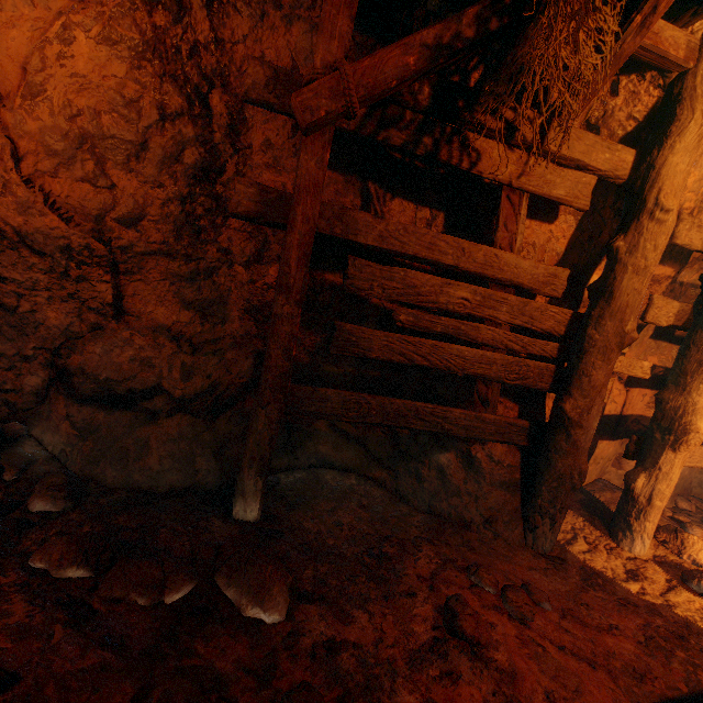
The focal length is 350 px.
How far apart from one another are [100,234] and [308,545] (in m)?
2.69

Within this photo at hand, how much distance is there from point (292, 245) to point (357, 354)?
94 cm

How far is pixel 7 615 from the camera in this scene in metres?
1.55

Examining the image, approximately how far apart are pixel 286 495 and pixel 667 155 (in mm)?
3961

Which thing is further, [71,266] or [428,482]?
[428,482]

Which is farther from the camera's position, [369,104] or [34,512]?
[34,512]

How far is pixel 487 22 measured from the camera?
2039mm

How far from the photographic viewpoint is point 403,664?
181 cm

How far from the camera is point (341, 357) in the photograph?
3.28 meters

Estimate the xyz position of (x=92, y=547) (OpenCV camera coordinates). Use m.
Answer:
(-1.43, 1.08, 1.94)

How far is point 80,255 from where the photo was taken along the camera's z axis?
2.55 m

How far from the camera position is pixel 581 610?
8.55 feet

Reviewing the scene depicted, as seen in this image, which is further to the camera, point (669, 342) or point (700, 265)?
point (669, 342)

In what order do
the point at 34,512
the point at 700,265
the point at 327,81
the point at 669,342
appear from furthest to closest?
1. the point at 669,342
2. the point at 700,265
3. the point at 34,512
4. the point at 327,81

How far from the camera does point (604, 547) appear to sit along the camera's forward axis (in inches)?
134

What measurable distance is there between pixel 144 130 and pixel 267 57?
1.03 metres

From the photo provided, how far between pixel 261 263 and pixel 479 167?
70.0 inches

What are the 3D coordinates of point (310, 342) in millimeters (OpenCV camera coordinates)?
(-370, -84, 3156)

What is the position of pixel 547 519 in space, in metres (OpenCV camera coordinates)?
(1.73, 1.48, 3.10)

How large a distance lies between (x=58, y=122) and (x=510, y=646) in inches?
168

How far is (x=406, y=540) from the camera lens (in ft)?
9.05

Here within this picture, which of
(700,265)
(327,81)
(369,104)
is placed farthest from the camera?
(700,265)

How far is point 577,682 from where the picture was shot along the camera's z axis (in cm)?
185
